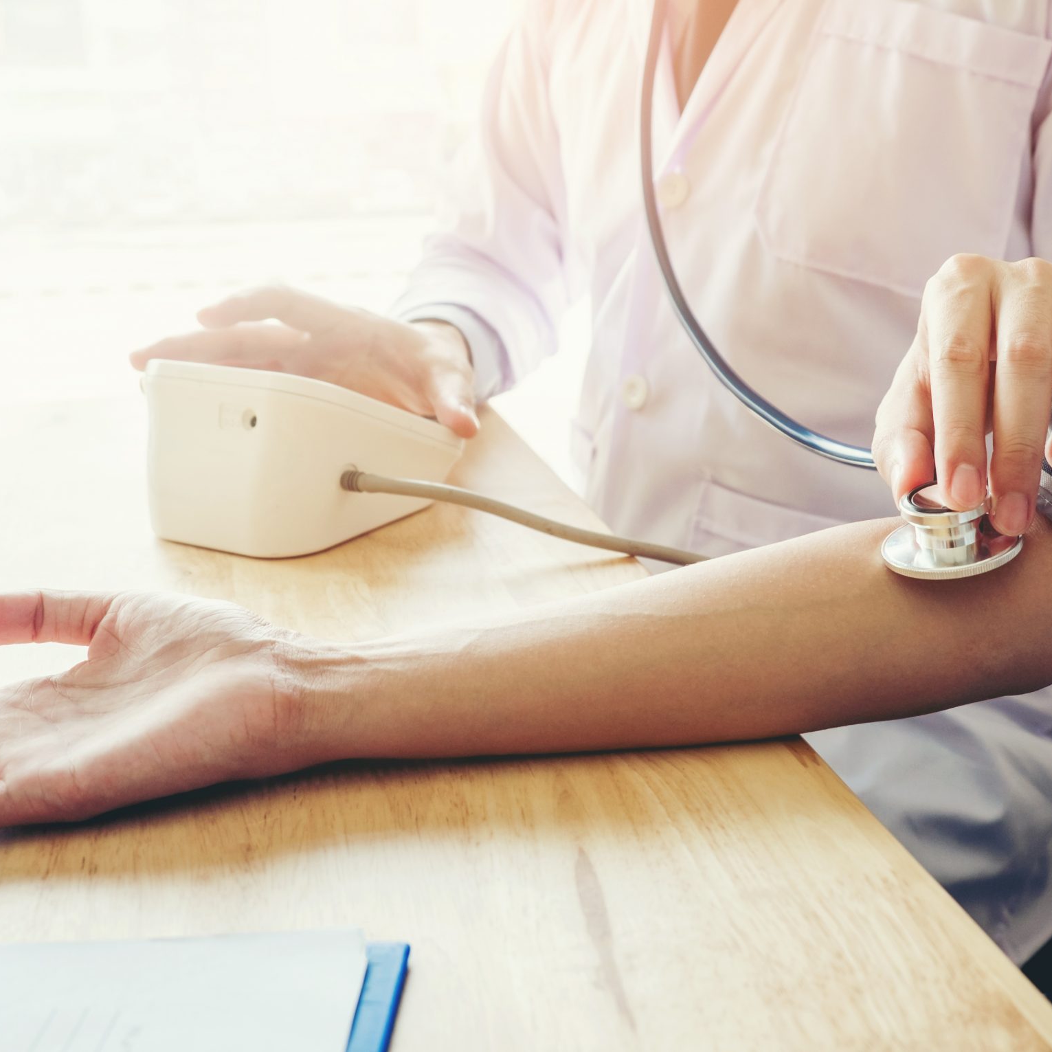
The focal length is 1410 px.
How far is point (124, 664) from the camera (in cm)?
51.0
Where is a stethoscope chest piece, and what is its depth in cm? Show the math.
Location: (945, 541)
Opposite edges: (888, 535), (1020, 551)
Size in pixels = √((1020 - 888)² + (551 - 535)²) = 133 px
True size ≈ 4.5 cm
Distance = focal length × true size / size in pixels = 1410 × 4.5 / 133 = 47.7 cm
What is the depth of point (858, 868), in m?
0.428
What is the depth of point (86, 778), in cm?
45.3
